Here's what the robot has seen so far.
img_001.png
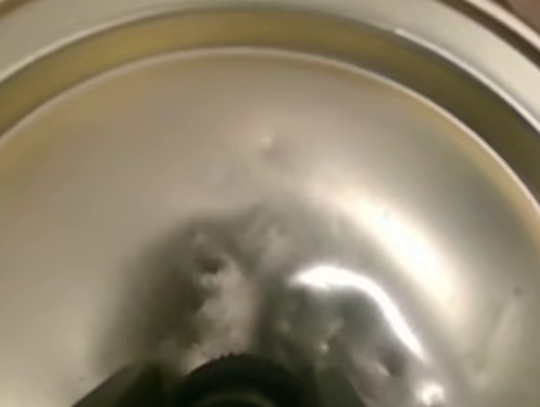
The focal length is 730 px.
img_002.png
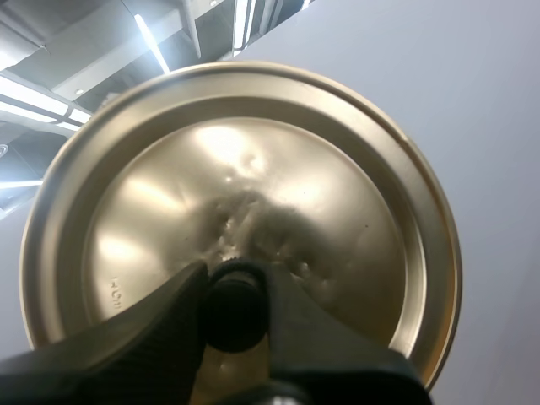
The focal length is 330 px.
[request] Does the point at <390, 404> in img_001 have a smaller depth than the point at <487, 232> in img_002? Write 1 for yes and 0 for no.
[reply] 1
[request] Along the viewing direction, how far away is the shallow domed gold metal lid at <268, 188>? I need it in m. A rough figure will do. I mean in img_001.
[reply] 0.13 meters.
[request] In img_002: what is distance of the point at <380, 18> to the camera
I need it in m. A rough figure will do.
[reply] 0.40 meters.
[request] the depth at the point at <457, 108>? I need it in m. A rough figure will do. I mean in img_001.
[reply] 0.13 meters.
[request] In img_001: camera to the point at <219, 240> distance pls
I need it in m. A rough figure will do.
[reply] 0.13 meters.
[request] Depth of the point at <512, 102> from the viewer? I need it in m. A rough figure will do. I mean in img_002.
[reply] 0.43 meters.
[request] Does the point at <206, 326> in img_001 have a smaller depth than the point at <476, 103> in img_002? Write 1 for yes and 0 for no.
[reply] 1
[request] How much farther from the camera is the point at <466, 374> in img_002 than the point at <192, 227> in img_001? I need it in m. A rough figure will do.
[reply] 0.33 meters.
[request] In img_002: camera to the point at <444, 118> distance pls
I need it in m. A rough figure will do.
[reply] 0.43 meters.
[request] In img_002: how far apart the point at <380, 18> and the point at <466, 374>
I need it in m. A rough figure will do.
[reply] 0.50 meters.
